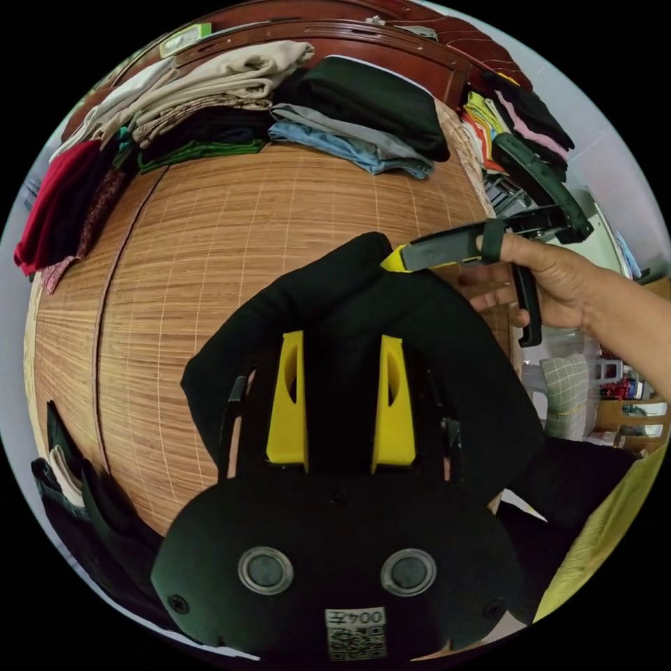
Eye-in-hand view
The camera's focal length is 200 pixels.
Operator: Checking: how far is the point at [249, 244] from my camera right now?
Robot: roughly 232 millimetres
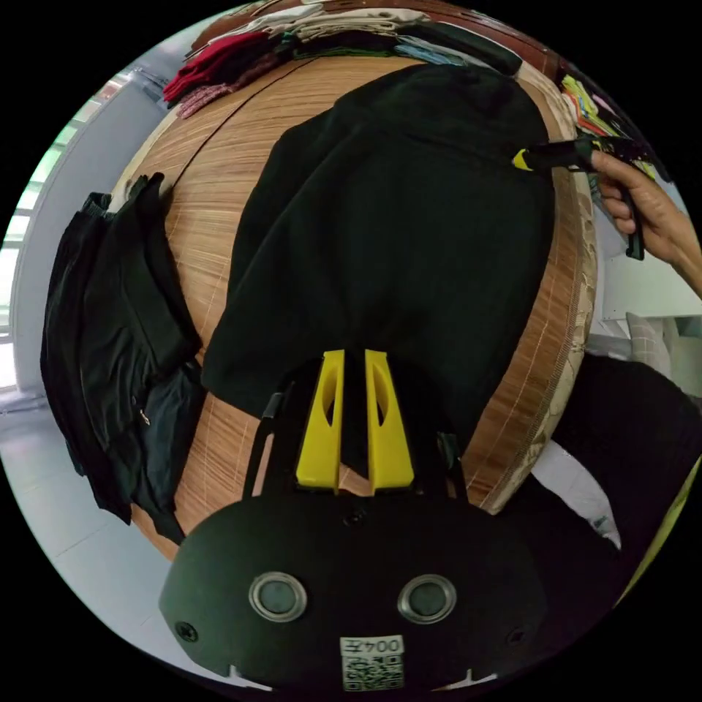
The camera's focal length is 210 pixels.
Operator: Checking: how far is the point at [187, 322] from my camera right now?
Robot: roughly 231 millimetres
